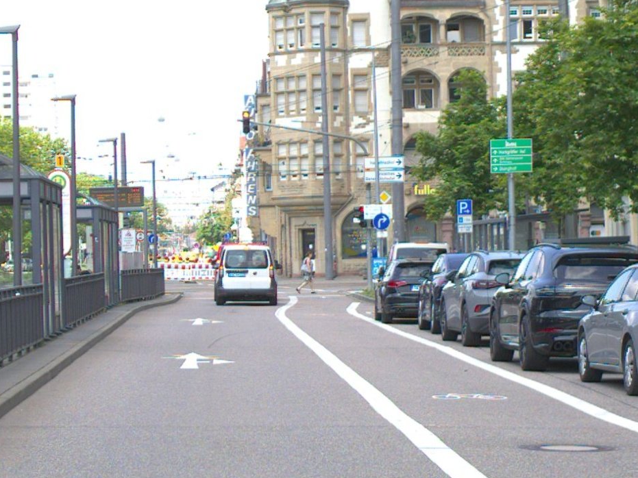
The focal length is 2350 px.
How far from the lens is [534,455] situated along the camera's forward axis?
1826 cm

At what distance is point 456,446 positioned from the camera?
18.9 metres

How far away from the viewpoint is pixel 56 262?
35876mm

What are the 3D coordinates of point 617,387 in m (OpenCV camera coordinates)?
(3.45, 1.71, 27.21)

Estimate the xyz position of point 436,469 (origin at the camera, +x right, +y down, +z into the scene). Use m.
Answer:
(0.83, 1.64, 16.74)

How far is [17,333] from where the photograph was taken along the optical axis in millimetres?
27894

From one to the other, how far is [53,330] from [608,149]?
20.4 metres

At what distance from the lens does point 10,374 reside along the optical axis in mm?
27273

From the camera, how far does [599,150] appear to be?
50.7 m

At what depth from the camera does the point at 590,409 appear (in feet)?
77.8

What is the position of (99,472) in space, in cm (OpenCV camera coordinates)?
(-154, 163, 1644)

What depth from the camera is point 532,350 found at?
1311 inches

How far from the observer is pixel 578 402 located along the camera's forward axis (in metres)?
24.8
